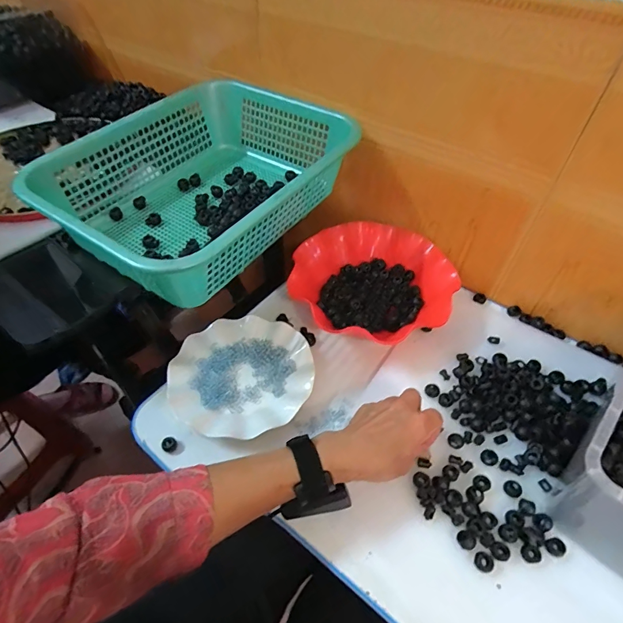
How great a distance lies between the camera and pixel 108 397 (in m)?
1.220

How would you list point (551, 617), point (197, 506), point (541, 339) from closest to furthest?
point (197, 506)
point (551, 617)
point (541, 339)

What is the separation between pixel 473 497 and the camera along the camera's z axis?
16.35 inches

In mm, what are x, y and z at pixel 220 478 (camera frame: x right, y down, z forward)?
(-80, 146, 337)

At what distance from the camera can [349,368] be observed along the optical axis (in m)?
0.545

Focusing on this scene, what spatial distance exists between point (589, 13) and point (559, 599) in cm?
53.4

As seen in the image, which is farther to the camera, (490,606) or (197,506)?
(490,606)

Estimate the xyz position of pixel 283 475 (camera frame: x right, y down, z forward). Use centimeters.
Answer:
(-2.5, 14.6, 34.5)

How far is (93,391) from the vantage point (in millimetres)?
1243

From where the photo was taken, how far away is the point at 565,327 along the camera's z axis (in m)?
0.584

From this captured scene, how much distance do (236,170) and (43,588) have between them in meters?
0.579

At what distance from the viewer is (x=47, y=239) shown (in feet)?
1.812

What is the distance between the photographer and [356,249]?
0.667 metres

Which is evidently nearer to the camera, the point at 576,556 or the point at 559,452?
the point at 576,556

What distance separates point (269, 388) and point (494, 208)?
373 mm

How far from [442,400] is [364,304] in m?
0.176

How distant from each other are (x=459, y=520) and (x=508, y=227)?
0.368 metres

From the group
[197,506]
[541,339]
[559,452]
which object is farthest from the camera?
[541,339]

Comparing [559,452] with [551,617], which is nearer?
[551,617]

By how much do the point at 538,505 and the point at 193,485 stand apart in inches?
13.86

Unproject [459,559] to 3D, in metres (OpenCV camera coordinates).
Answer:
(0.143, 0.243, 0.384)

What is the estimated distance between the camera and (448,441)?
46.2 cm

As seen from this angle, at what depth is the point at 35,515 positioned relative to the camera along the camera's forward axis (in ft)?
0.908
